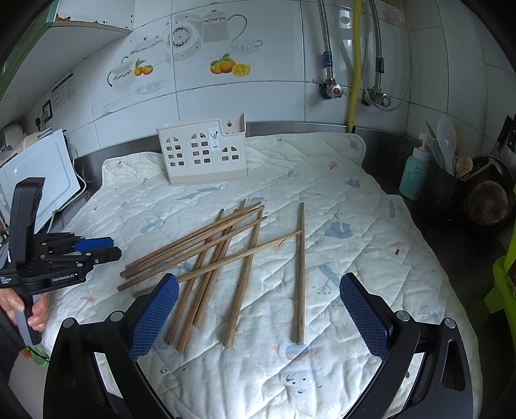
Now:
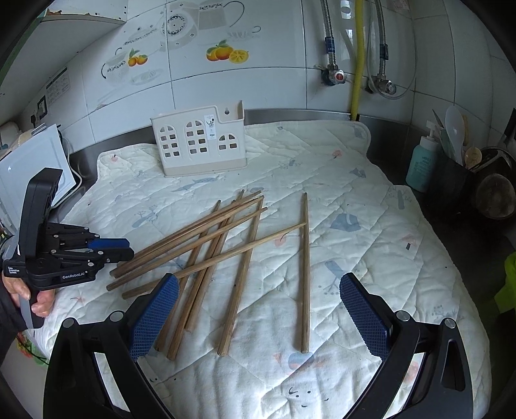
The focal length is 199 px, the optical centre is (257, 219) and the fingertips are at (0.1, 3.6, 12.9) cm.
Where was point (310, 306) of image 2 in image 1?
[305, 304]
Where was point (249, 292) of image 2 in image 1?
[250, 292]
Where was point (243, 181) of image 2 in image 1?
[245, 191]
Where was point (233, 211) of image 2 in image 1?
[235, 219]
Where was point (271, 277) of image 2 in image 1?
[270, 279]
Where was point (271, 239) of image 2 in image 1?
[270, 245]
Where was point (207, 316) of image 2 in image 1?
[213, 312]
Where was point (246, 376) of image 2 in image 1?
[248, 365]
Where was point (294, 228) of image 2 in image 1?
[291, 235]
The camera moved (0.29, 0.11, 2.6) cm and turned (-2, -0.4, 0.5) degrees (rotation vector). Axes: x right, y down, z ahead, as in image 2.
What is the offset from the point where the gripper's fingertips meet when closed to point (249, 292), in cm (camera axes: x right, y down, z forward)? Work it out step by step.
Same point in image 1: (250, 292)
Lens distortion: small
Corrected for the turn = (250, 292) rotated by (2, 0.4, -0.5) degrees = (252, 284)
Disparity in y = 284 - 292 = -8 px, too small to triangulate
Depth ≈ 18.5 cm
Right of the camera ≈ -0.8 cm
Down from the camera ≈ 7.2 cm
Offset = (right, down, depth) - fingertips = (-0.8, 7.2, 18.5) - (0.1, 3.6, 12.9) = (-0.9, 3.6, 5.6) cm
Between the fingers? no
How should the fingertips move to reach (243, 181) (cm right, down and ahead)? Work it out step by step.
Same point in image 1: (245, 191)
Lens distortion: small
Corrected for the turn = (245, 191) rotated by (2, 0.4, -0.5) degrees = (246, 184)
Disparity in x = 246 - 243 = 3 px, too small to triangulate
Depth ≈ 36.6 cm
Right of the camera = (x - centre x) * depth / focal length = (243 - 257) * 36.6 / 199 = -2.6 cm
Down from the camera = (y - centre y) * depth / focal length = (181 - 219) * 36.6 / 199 = -7.0 cm
Offset = (right, down, depth) - fingertips = (-2.6, -7.0, 36.6) - (0.1, 3.6, 12.9) = (-2.7, -10.6, 23.7) cm
Between the fingers? no
